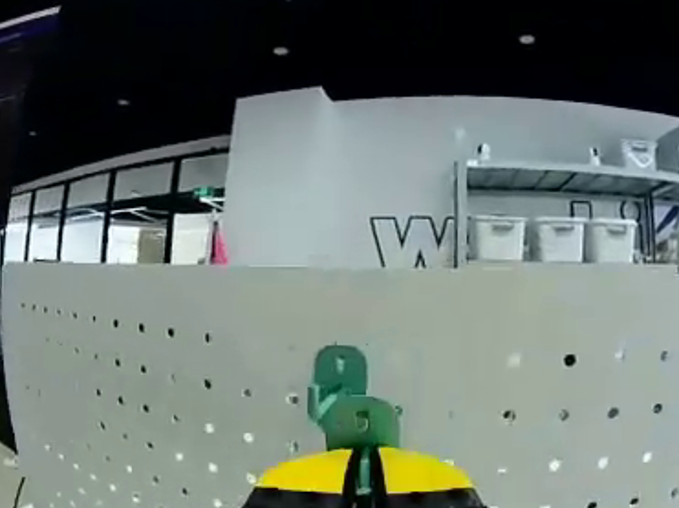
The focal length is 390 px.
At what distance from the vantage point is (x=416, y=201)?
2611mm

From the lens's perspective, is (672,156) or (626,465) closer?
(626,465)

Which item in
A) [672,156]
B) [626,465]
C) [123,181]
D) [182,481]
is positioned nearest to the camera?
[626,465]

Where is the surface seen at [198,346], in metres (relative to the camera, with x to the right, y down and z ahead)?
(-0.077, 0.050, 0.196)

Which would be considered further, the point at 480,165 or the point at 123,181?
the point at 123,181

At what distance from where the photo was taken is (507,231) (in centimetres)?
191.9

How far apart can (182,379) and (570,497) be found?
215 mm

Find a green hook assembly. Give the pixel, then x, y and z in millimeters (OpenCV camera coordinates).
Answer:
(365, 423), at (8, 55, 117)

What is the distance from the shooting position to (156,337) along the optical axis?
8.12 inches

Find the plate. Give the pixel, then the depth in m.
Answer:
[575,459], 0.136 m

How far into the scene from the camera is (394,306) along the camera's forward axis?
0.17 meters

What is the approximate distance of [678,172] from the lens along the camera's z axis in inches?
67.86

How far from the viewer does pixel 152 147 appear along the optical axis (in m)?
3.88

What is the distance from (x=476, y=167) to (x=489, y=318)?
2099 millimetres

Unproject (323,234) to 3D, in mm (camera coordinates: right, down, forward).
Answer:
(-115, -134, 2706)

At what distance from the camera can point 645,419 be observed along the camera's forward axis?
0.416 feet

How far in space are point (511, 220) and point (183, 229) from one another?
3.10 meters

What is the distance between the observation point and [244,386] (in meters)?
0.19
